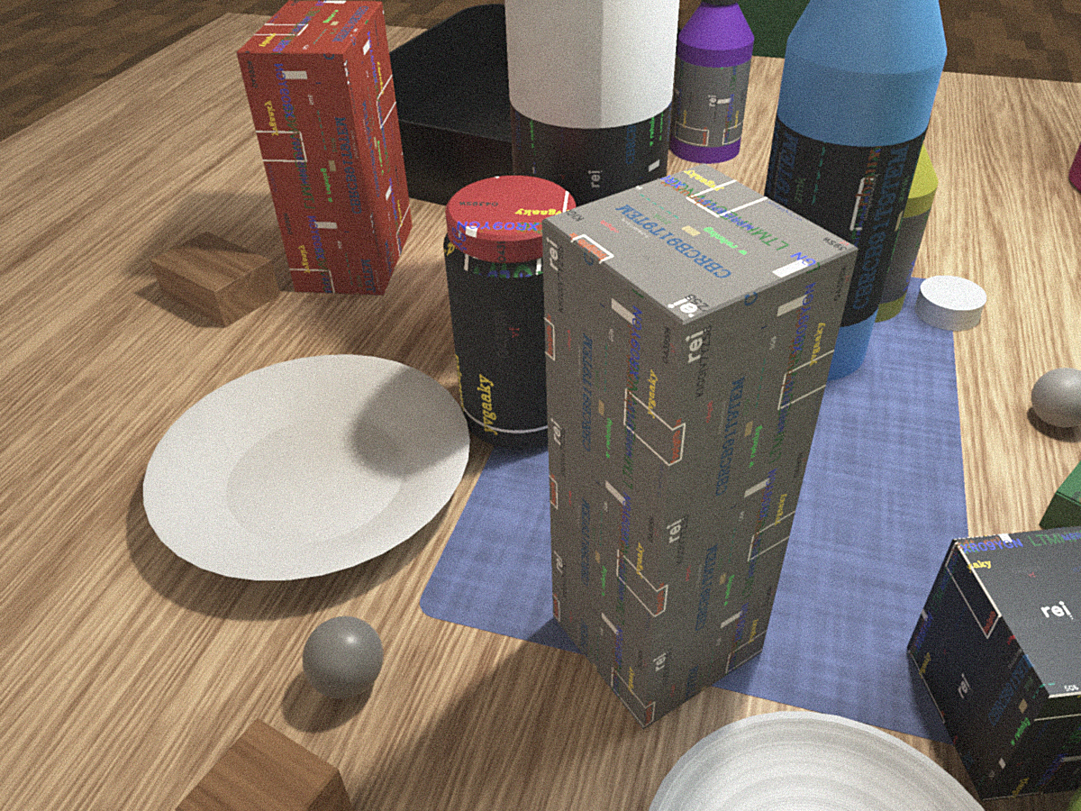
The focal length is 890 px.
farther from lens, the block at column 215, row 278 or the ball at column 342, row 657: block
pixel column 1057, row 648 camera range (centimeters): 31
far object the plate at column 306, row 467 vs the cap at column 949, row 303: cap
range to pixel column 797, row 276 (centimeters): 25
